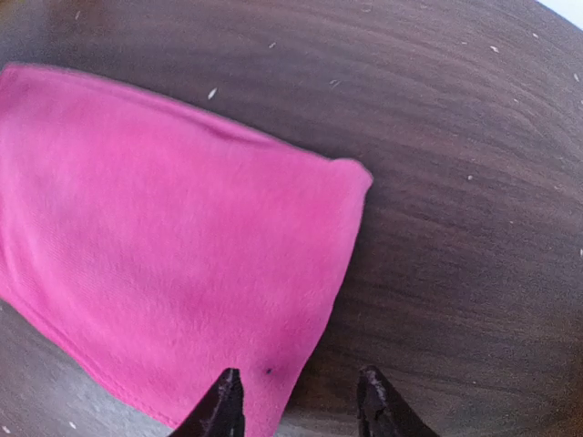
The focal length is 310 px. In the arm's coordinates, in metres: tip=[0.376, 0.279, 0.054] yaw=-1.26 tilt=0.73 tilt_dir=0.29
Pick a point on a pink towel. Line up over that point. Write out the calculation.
Pink towel: pixel (177, 243)
Where the gripper would land: (299, 364)
Gap right in the picture ~ -0.056 m
Gap up in the picture ~ 0.054 m
Picture right, in the arm's axes = (cos(yaw), sin(yaw)) = (cos(-1.26), sin(-1.26)) = (0.306, -0.952)
Picture up, in the arm's axes = (-sin(yaw), cos(yaw)) = (0.952, 0.306)
Move = gap right * picture right + gap up * picture up = -0.056 * (0.306, -0.952) + 0.054 * (0.952, 0.306) = (0.034, 0.070) m
Goal = tip + move = (0.376, 0.279) + (0.034, 0.070) = (0.410, 0.349) m
Length of the move = sqrt(0.034**2 + 0.070**2) = 0.078 m
Lined up before the move (within 0.02 m)? 0.078 >= 0.02, so no
